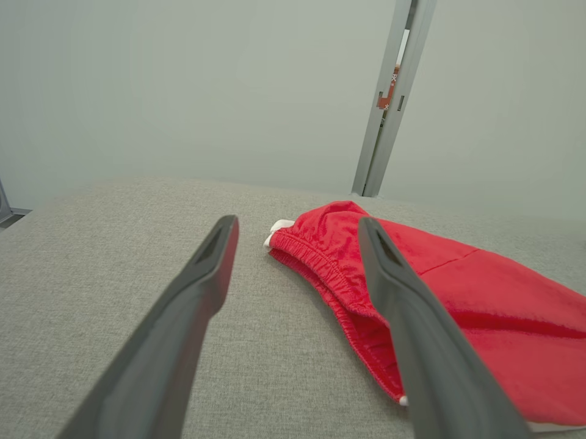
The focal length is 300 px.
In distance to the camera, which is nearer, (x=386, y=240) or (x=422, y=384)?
(x=422, y=384)

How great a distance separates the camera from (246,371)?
21.0 cm

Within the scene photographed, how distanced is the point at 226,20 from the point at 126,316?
0.620 metres

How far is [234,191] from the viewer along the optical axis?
1.454 ft

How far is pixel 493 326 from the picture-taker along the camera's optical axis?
0.810 ft

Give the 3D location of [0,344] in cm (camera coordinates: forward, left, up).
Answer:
(20.3, 21.1, -9.1)

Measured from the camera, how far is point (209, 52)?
634mm

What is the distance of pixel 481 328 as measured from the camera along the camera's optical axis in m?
0.247

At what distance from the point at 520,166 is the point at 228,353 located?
887mm

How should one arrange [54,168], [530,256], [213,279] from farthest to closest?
[54,168] → [530,256] → [213,279]

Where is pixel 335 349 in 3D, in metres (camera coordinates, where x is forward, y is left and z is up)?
(0.234, -0.033, -0.101)

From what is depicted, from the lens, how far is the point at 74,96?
2.215 feet

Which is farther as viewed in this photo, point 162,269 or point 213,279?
point 162,269

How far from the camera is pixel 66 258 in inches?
11.16

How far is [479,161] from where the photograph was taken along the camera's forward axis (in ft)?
2.515

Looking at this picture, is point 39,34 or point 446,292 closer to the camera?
point 446,292

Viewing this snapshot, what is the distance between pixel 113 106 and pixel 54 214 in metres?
0.449

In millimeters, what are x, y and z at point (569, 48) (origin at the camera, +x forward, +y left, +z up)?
(629, -622, 384)

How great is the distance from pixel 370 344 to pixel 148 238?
0.247m

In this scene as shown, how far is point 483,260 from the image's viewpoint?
0.916 feet

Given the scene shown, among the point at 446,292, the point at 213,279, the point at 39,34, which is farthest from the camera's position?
the point at 39,34

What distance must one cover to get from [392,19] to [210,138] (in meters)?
0.487

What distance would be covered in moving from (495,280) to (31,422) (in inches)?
14.00
